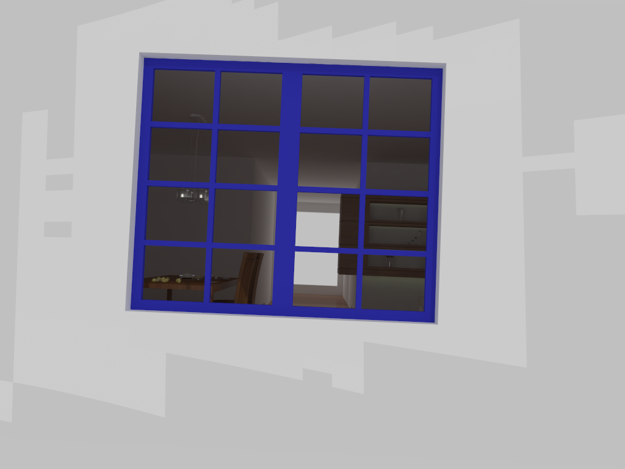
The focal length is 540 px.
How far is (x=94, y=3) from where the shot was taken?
3019mm

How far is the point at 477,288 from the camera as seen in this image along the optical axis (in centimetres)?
293

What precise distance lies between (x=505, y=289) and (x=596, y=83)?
4.04ft

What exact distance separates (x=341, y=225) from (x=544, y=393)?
5.05 m

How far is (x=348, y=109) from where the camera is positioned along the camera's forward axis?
17.3ft

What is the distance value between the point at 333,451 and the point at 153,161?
6327mm

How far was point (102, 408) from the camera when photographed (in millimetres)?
2929

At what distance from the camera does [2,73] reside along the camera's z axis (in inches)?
119

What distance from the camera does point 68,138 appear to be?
2.99 meters

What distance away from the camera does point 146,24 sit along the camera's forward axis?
3.01 metres

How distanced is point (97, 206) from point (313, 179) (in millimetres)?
7430

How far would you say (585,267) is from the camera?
2921mm

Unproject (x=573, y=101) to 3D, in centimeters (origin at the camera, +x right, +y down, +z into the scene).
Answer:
(143, -73, 296)

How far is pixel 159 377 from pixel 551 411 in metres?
2.11

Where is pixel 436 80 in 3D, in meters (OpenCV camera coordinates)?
(0.70, -0.87, 3.06)

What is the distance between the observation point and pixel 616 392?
2.89 meters

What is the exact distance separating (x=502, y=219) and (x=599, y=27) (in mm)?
1187

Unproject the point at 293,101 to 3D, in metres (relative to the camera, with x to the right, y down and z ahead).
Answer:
(-0.11, -0.75, 3.07)
